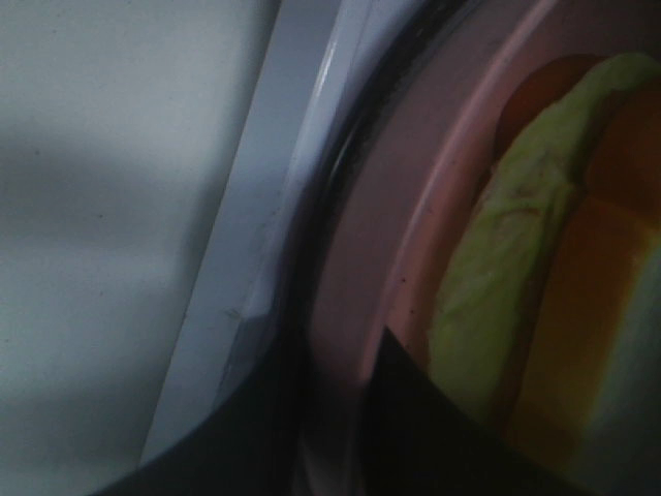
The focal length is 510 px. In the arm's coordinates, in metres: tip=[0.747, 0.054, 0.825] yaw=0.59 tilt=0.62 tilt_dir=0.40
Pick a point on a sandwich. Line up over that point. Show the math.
Sandwich: at (507, 280)
Where the gripper would land: (208, 244)
Offset right in the image ≈ 0.053 m
Offset up in the image ≈ 0.007 m (measured parallel to the ground, though from here the point appears below the landing spot)
Image right, in the arm's axes = (cos(yaw), sin(yaw)) = (cos(0.59), sin(0.59)) = (0.831, 0.556)
Image up, in the arm's axes = (-sin(yaw), cos(yaw)) = (-0.556, 0.831)
Move = offset right · image right + offset up · image up = 0.053 · (0.831, 0.556) + 0.007 · (-0.556, 0.831) = (0.040, 0.035) m
Target = tip + move = (0.747, 0.054) + (0.040, 0.035) = (0.787, 0.089) m
Distance to move = √(0.040² + 0.035²) = 0.053 m
Lined up already (within 0.02 m)? 0.053 ≥ 0.02, so no
